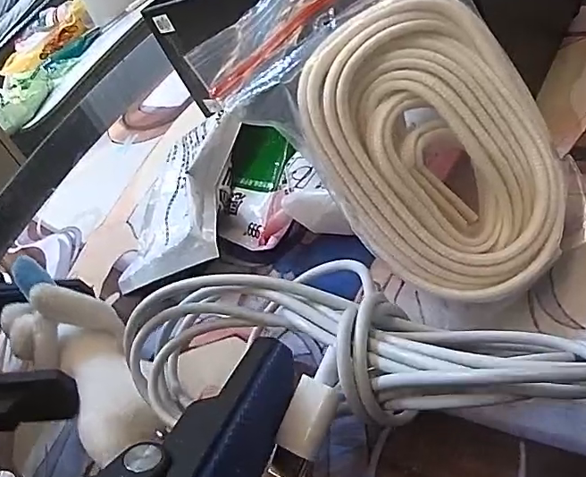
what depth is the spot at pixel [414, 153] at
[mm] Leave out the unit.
133
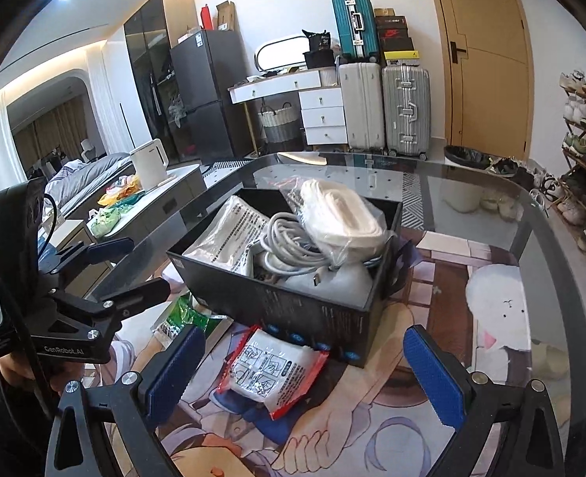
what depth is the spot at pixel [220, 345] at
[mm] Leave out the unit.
192
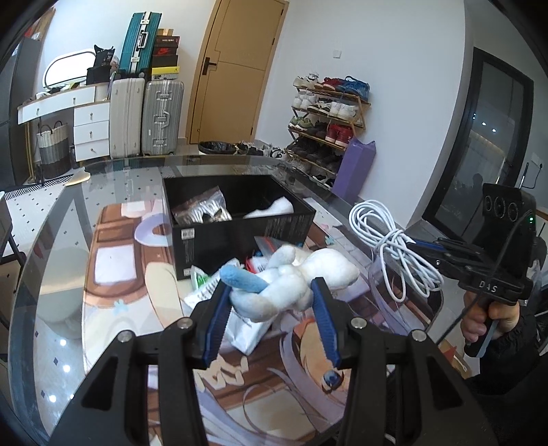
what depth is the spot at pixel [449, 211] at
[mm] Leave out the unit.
1561
